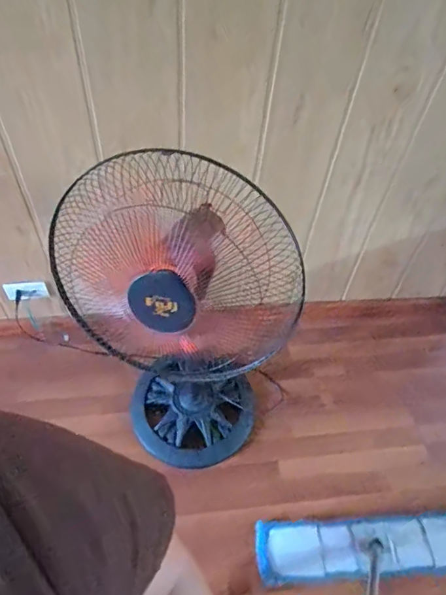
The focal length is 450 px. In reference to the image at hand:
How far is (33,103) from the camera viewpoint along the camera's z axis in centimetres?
117.3

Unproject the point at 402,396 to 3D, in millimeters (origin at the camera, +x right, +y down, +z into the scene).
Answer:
(608, 336, 1520)

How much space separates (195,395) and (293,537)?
0.469m

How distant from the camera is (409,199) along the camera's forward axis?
1.264m

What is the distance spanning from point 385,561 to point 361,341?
2.254 ft

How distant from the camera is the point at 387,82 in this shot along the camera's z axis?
3.154 ft

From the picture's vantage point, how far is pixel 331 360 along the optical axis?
154.9 cm

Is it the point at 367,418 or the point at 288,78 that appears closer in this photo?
the point at 288,78

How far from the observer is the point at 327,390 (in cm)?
149.0

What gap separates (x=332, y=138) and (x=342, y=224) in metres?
0.288

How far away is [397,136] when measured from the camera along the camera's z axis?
1083mm

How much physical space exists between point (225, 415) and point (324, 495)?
363mm

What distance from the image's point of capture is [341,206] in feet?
4.063

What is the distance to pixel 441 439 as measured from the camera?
4.694 feet

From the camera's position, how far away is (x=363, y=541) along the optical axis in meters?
1.210

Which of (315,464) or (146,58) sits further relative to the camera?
(315,464)

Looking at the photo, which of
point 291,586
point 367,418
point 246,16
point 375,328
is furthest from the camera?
point 375,328

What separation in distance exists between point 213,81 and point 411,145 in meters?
0.516

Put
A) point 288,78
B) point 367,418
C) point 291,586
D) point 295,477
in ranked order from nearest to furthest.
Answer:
point 288,78 < point 291,586 < point 295,477 < point 367,418

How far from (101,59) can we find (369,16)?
52.5 centimetres

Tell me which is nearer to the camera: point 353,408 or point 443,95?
point 443,95

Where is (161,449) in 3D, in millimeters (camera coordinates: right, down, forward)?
(-184, 458, 1353)

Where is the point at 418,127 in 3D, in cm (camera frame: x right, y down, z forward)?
(46.6, -40.5, 106.7)
